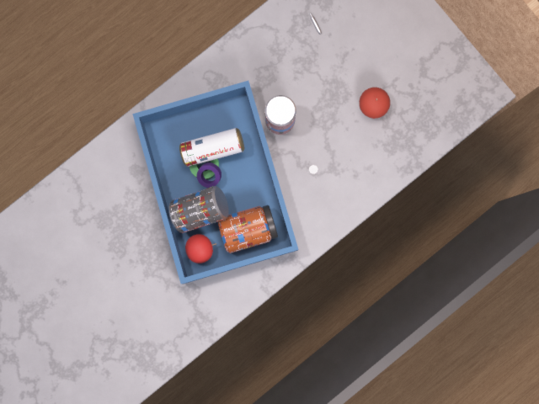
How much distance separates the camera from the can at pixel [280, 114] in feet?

approx. 6.2 feet

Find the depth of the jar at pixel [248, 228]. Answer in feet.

approx. 6.3 feet

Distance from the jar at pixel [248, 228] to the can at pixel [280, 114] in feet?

approx. 0.8 feet

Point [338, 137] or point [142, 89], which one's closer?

point [338, 137]

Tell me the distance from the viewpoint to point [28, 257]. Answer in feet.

approx. 6.5 feet

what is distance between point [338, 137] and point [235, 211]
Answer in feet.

approx. 0.9 feet

